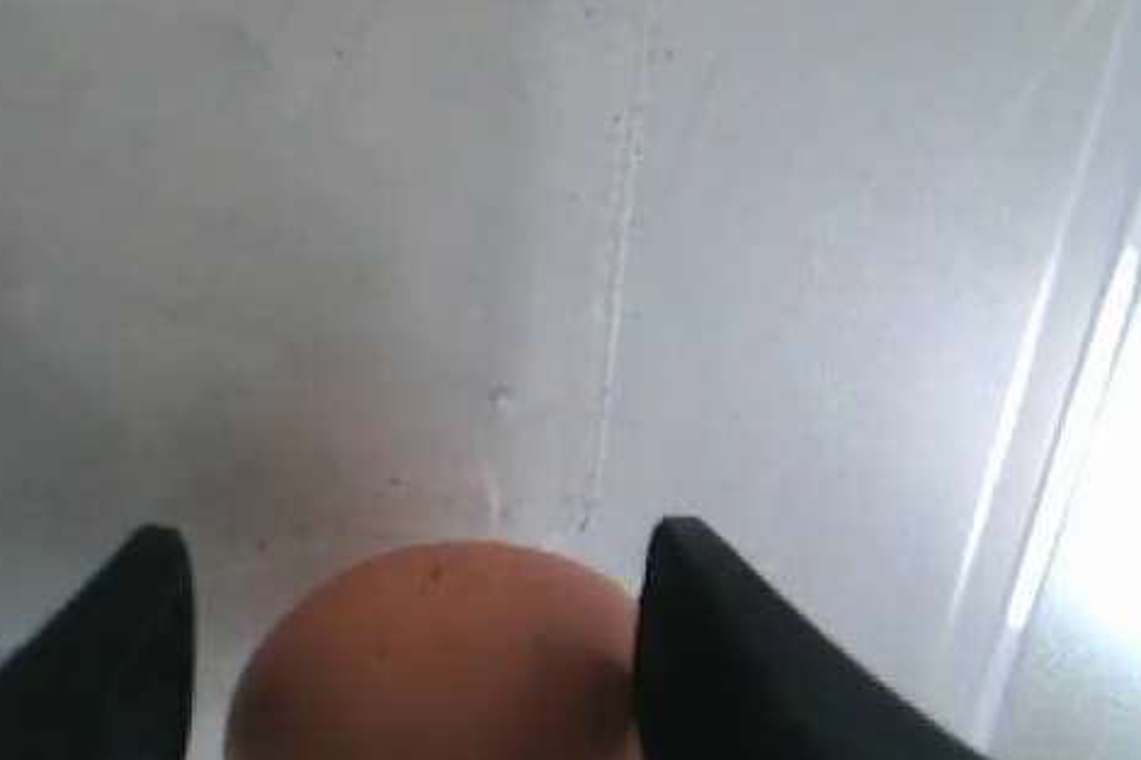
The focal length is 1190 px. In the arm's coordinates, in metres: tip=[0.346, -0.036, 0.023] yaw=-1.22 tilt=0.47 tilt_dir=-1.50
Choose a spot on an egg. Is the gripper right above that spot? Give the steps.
Egg: at (443, 756)
Going straight down, the gripper lands at: (420, 611)
Offset right in the image ≈ -0.005 m
Offset up in the image ≈ -0.002 m
Image right, in the arm's axes = (cos(yaw), sin(yaw)) = (cos(-1.22), sin(-1.22)) = (0.344, -0.939)
Image up, in the arm's axes = (-sin(yaw), cos(yaw)) = (0.939, 0.344)
Move = offset right · image right + offset up · image up = -0.005 · (0.344, -0.939) + (-0.002) · (0.939, 0.344) = (-0.004, 0.004) m
Target = tip + move = (0.346, -0.036) + (-0.004, 0.004) = (0.342, -0.032) m
Distance to move = √((-0.004)² + 0.004²) = 0.006 m
Lined up (within 0.02 m)? 0.006 < 0.02, so yes
